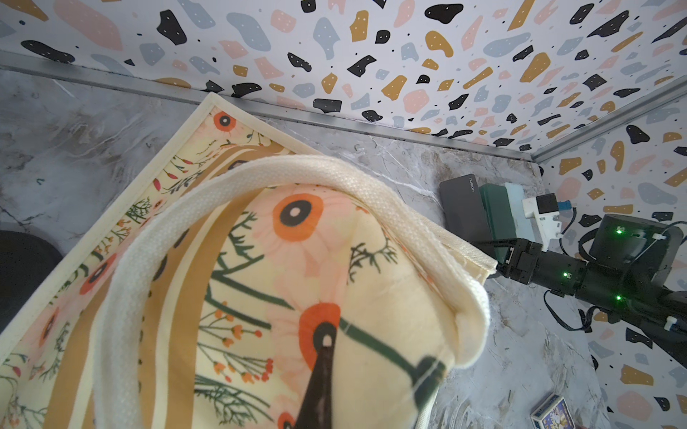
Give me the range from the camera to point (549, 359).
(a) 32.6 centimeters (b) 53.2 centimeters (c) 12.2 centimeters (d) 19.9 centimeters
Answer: b
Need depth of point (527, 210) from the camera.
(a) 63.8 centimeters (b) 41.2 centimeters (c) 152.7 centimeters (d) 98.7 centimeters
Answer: b
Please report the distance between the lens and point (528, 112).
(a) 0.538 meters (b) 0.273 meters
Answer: a
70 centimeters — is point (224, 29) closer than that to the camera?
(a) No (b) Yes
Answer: b
